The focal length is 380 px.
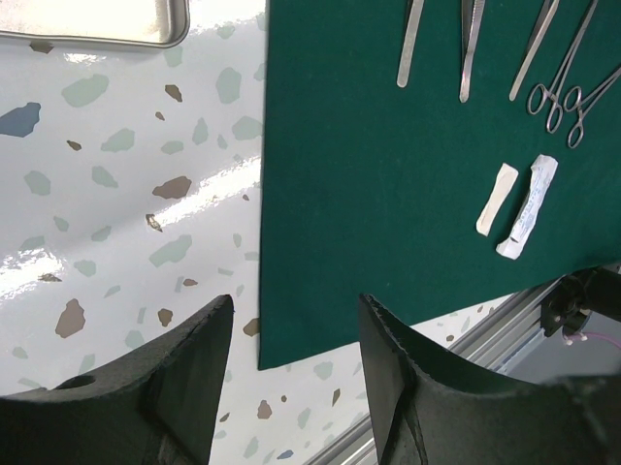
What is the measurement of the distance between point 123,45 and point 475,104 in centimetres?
26.3

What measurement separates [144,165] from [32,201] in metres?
0.05

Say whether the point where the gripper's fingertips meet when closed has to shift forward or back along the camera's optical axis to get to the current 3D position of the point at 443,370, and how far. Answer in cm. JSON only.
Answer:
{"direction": "back", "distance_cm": 7.2}

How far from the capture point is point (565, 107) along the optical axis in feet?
1.26

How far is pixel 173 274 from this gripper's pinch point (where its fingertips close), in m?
0.11

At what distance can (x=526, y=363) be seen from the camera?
54.2cm

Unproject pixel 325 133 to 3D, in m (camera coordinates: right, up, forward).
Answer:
(0.006, 0.067, 0.246)

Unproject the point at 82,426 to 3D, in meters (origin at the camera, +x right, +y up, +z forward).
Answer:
(-0.031, -0.025, 0.050)

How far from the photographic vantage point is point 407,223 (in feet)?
1.03

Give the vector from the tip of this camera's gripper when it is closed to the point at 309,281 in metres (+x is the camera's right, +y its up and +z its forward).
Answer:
(0.002, -0.009, 0.131)

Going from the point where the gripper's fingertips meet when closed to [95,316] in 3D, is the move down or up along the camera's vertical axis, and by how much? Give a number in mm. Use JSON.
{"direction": "down", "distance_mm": 20}

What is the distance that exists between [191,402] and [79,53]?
0.16 meters

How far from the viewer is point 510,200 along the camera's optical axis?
385 millimetres

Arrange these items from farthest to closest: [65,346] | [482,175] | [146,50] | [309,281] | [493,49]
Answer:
[482,175] → [493,49] → [309,281] → [65,346] → [146,50]

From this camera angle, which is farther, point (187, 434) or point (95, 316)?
point (95, 316)

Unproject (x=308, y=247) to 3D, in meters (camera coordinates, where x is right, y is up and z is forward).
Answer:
(-0.006, -0.008, 0.269)

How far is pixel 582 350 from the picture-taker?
66.0cm

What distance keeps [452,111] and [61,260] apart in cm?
28.6

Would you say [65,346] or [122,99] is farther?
[65,346]

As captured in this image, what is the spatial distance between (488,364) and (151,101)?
48.0 centimetres

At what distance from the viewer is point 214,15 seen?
191mm

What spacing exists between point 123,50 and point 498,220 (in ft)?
1.16

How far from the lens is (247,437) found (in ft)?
0.98

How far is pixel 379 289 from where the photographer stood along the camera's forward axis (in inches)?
12.69

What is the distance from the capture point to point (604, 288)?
0.52 m

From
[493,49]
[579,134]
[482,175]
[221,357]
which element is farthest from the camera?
[579,134]

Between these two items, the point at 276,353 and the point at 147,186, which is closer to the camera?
the point at 147,186
